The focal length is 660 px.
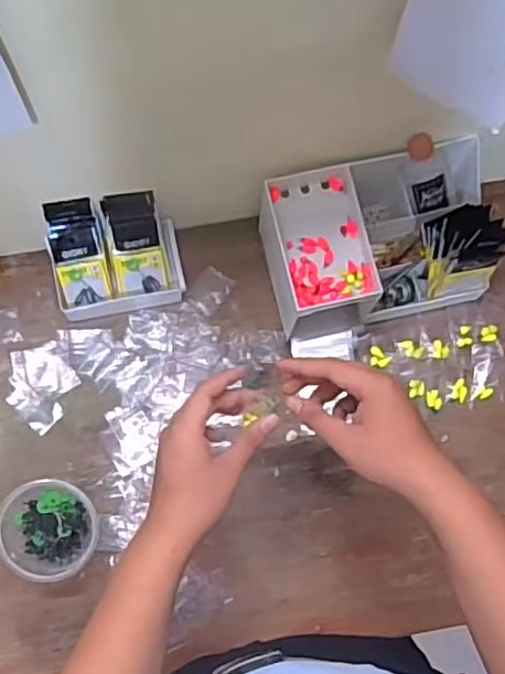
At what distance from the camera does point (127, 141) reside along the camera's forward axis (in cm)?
68.1

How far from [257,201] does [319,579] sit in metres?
0.42

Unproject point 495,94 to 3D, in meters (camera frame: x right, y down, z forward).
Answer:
(0.171, -0.163, 0.524)

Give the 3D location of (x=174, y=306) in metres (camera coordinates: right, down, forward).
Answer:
(-0.090, -0.025, 0.768)

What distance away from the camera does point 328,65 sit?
65.4cm

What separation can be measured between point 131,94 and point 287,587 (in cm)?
50.5

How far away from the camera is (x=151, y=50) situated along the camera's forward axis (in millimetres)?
611

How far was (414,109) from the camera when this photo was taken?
27.59 inches

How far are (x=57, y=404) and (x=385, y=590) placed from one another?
417 millimetres

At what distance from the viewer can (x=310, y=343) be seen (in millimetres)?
751

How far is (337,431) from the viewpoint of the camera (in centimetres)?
53.5

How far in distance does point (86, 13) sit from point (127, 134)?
0.422 feet

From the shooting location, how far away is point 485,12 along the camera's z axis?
0.47m

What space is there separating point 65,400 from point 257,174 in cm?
32.0

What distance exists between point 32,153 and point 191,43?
17.5 centimetres

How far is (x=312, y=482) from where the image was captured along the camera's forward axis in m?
0.72

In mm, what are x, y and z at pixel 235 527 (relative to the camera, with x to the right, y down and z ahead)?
(-20, 214, 699)

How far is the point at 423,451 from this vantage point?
0.51 meters
